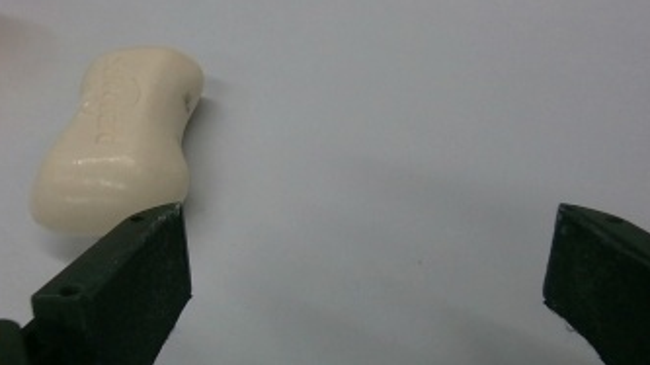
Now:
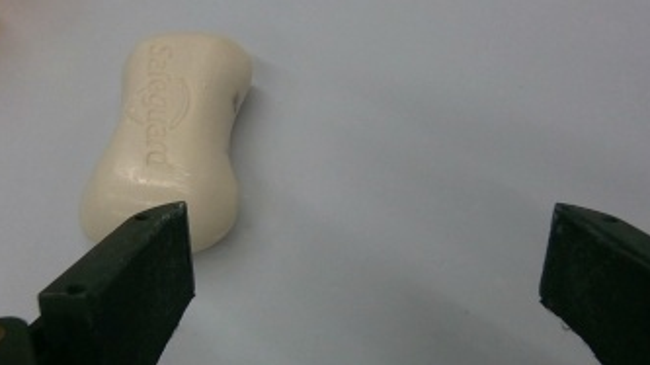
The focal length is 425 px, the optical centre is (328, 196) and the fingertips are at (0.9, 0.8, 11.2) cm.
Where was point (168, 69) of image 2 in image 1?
[122, 73]
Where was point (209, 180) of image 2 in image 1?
[156, 155]
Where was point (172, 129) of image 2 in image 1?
[122, 116]
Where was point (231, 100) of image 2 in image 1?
[182, 98]
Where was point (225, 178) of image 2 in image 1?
[173, 156]
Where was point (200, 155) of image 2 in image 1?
[147, 135]
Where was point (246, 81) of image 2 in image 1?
[198, 86]
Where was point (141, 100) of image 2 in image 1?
[94, 97]
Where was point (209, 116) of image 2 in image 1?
[159, 106]
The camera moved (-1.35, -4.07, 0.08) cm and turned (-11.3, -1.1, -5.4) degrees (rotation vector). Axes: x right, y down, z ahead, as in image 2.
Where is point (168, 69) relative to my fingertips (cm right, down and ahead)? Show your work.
Same point in image 1: (122, 73)
Lens distortion: small
With the camera's turn undone = (122, 73) rotated by (11.3, 1.1, 5.4) degrees = (132, -44)
Disparity in y = -44 - 69 = -113 px
Pixels from centre = -44 - 196 = -240 px
Depth = (focal length * move down - pixels from centre * move ahead) / disparity = (425 * (-4.07) - (-240) * 0.08) / (-113) = (-1729.75 - (-19.2)) / (-113) = -1710.55 / (-113) = 15.1 cm
Right of the camera = (x - centre x) * depth / focal length = (168 - 328) * 15.1 / 425 = -5.7 cm
Down from the camera = (y - centre y) * depth / focal length = (69 - 196) * 15.1 / 425 = -4.5 cm
From the fingertips = (right, down, depth) - fingertips = (-5.7, -4.5, 15.1) - (0.9, 0.8, 11.2) = (-6.6, -5.3, 3.9) cm
If I closed now, would that point be between the fingertips? no
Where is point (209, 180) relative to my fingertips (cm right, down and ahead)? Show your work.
Same point in image 1: (156, 155)
Lens distortion: small
With the camera's turn undone = (156, 155) rotated by (11.3, 1.1, 5.4) degrees = (167, 52)
Disparity in y = 52 - 180 = -128 px
Pixels from centre = 52 - 196 = -144 px
Depth = (focal length * move down - pixels from centre * move ahead) / disparity = (425 * (-4.07) - (-144) * 0.08) / (-128) = (-1729.75 - (-11.52)) / (-128) = -1718.23 / (-128) = 13.4 cm
Right of the camera = (x - centre x) * depth / focal length = (209 - 328) * 13.4 / 425 = -3.8 cm
Down from the camera = (y - centre y) * depth / focal length = (180 - 196) * 13.4 / 425 = -0.5 cm
From the fingertips = (right, down, depth) - fingertips = (-3.8, -0.5, 13.4) - (0.9, 0.8, 11.2) = (-4.7, -1.3, 2.2) cm
If I closed now, would that point be between the fingertips? no
